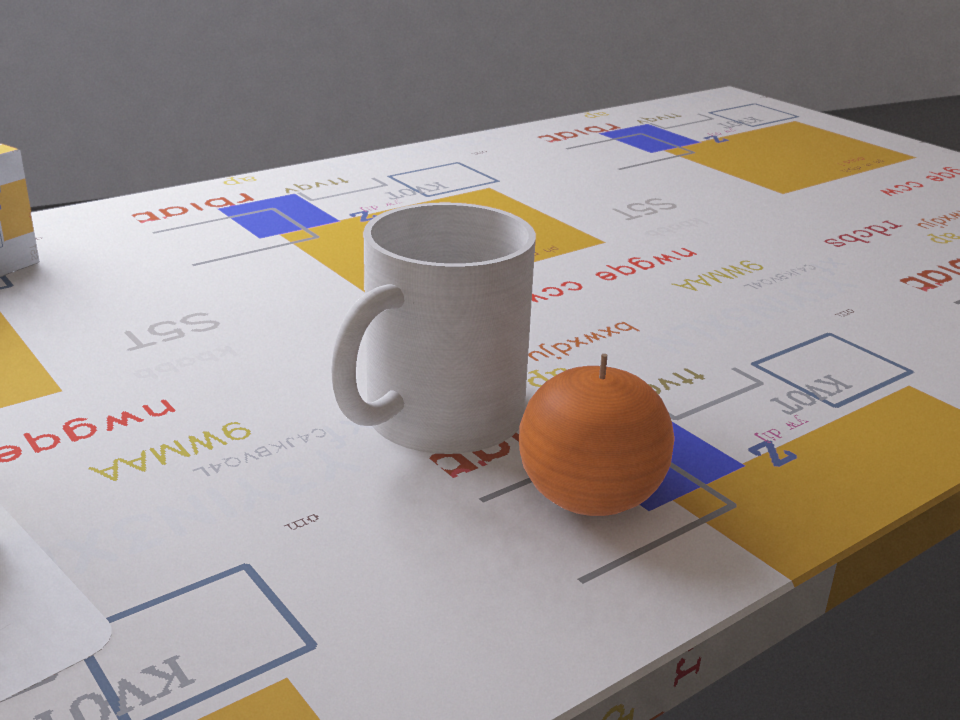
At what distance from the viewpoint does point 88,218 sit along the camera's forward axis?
70.2 centimetres

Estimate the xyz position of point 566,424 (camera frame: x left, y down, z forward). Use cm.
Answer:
(-3.3, 2.4, 40.5)

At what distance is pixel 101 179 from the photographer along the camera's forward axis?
2.959 m

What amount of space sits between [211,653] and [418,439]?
0.142 m

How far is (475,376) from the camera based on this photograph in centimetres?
45.4

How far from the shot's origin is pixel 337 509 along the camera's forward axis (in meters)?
0.432

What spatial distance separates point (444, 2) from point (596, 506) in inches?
118.04

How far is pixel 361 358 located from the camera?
545 millimetres

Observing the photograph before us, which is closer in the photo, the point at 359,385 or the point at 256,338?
the point at 359,385

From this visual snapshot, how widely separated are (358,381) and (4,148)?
0.846 feet

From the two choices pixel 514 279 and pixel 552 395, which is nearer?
pixel 552 395

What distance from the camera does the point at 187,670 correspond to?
35.2cm

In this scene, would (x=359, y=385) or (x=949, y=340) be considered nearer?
(x=359, y=385)

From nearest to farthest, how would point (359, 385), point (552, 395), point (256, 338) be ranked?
point (552, 395), point (359, 385), point (256, 338)

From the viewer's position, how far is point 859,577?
0.434 m

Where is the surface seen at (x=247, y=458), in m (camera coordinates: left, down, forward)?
(0.101, 0.043, 0.462)

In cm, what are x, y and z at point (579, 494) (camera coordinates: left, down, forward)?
(-3.8, 5.2, 40.9)

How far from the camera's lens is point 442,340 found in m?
0.444

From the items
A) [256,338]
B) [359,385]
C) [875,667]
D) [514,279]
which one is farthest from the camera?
[875,667]

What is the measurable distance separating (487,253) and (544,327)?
9.8 cm

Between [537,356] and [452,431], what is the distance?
4.07 inches

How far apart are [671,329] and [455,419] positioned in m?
0.175

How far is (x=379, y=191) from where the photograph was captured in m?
0.767
